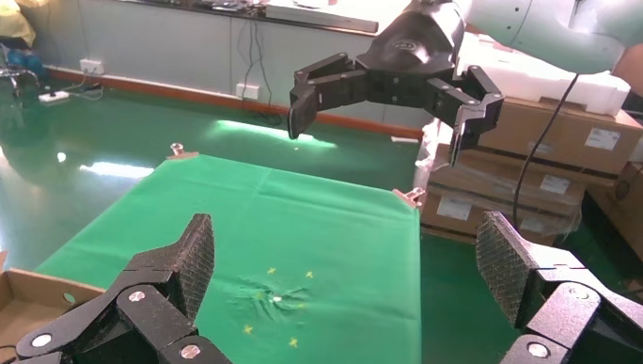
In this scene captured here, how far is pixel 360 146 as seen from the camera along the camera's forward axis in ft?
9.42

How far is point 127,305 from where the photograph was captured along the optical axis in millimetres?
100

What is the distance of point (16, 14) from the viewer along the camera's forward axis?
287.4cm

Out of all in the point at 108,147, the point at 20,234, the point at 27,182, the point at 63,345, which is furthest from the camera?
the point at 108,147

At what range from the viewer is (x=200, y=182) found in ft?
2.88

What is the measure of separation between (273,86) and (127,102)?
45.78 inches

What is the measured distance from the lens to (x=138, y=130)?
2.79m

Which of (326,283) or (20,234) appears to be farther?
(20,234)

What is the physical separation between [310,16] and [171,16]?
3.357 ft

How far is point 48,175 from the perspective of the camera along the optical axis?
7.258 feet

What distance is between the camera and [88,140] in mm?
2597

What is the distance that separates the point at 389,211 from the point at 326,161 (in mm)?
1790

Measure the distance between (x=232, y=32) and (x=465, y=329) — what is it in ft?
8.07

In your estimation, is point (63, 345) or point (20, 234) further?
point (20, 234)

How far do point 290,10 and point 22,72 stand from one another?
2015 mm

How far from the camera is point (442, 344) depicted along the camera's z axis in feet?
4.85

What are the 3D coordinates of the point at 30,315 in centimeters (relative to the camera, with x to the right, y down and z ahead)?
(-39.3, 18.0, 53.8)

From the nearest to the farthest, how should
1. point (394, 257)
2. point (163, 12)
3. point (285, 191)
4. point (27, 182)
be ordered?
point (394, 257) < point (285, 191) < point (27, 182) < point (163, 12)

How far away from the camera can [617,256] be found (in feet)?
6.58

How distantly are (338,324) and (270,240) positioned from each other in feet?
0.71

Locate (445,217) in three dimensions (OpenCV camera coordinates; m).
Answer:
(0.599, 0.174, 1.977)

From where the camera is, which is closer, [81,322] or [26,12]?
[81,322]

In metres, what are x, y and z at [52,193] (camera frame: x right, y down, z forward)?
(-1.373, 0.058, 2.067)
